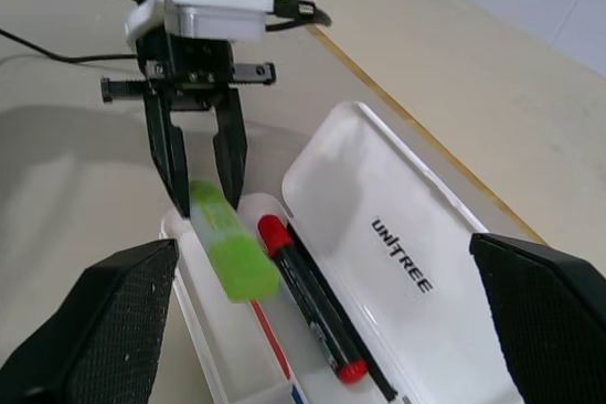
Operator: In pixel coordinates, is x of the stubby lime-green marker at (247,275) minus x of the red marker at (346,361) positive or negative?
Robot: Negative.
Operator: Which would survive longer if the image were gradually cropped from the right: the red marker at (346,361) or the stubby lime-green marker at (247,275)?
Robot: The stubby lime-green marker.
